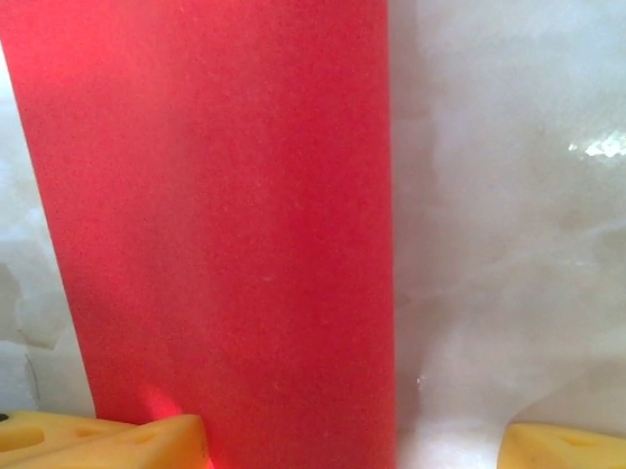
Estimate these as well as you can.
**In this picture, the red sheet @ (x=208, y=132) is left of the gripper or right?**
left

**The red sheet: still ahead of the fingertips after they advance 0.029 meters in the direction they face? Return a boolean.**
False

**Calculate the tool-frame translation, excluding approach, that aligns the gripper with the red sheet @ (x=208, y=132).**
Left: 0.028 meters, up: 0.060 meters

